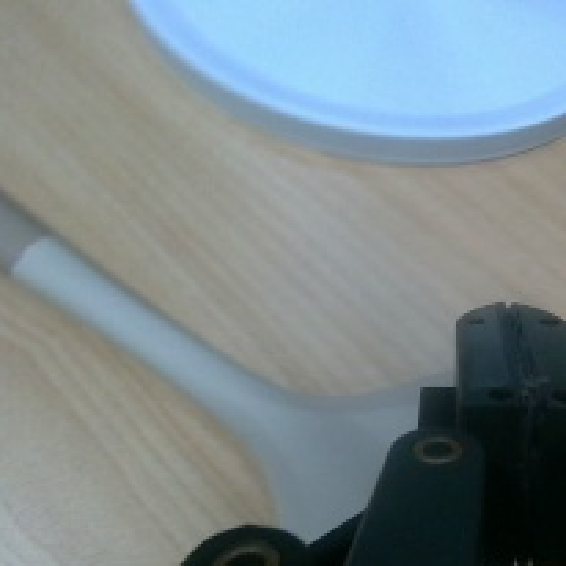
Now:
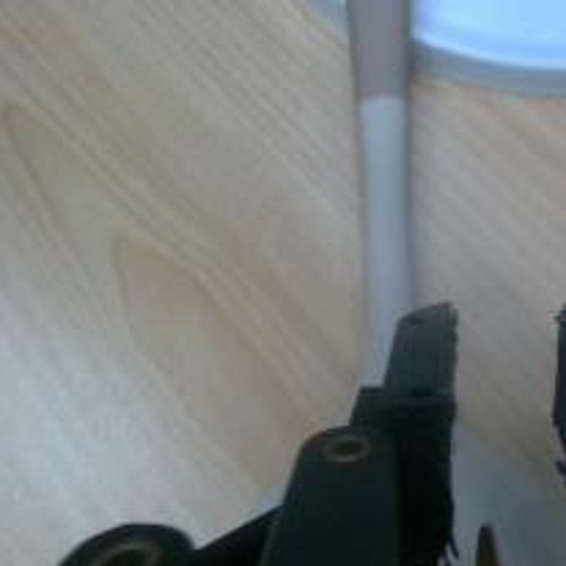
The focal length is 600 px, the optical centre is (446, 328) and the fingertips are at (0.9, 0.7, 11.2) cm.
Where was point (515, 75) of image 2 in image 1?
[386, 146]
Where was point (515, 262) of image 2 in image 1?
[382, 327]
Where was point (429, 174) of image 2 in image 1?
[296, 242]
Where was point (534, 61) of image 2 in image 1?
[402, 132]
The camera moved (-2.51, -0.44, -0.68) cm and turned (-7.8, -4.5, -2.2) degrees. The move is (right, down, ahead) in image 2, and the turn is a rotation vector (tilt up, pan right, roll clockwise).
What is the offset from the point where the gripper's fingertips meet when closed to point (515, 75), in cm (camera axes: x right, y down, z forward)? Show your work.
Same point in image 1: (386, 146)
Lens distortion: small
With the camera's turn undone = (386, 146) rotated by (7.8, 4.5, 2.2) degrees = (440, 52)
Disparity in x = 440 − 515 = -75 px
Pixels from centre = 440 − 446 = -6 px
Depth = (focal length × move right − pixels from centre × move ahead) ÷ disparity = (600 × (-2.51) − (-6) × (-0.68)) ÷ (-75) = (-1506 − 4.08) ÷ (-75) = -1510.08 ÷ (-75) = 20.1 cm
Right of the camera = (x − centre x) × depth ÷ focal length = (515 − 446) × 20.1 ÷ 600 = 2.3 cm
Down from the camera = (y − centre y) × depth ÷ focal length = (75 − 328) × 20.1 ÷ 600 = -8.5 cm
Offset = (right, down, depth) − fingertips = (2.3, -8.5, 20.1) − (0.9, 0.7, 11.2) = (1.4, -9.2, 8.9) cm
Would the fingertips close on that exact spot? no
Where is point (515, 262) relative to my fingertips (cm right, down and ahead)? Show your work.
Same point in image 1: (382, 327)
Lens distortion: small
With the camera's turn undone = (382, 327) rotated by (7.8, 4.5, 2.2) degrees = (431, 243)
Disparity in x = 431 − 515 = -84 px
Pixels from centre = 431 − 446 = -15 px
Depth = (focal length × move right − pixels from centre × move ahead) ÷ disparity = (600 × (-2.51) − (-15) × (-0.68)) ÷ (-84) = (-1506 − 10.2) ÷ (-84) = -1516.2 ÷ (-84) = 18.1 cm
Right of the camera = (x − centre x) × depth ÷ focal length = (515 − 446) × 18.1 ÷ 600 = 2.1 cm
Down from the camera = (y − centre y) × depth ÷ focal length = (262 − 328) × 18.1 ÷ 600 = -2.0 cm
Offset = (right, down, depth) − fingertips = (2.1, -2.0, 18.1) − (0.9, 0.7, 11.2) = (1.2, -2.7, 6.9) cm
Would the fingertips close on that exact spot? no
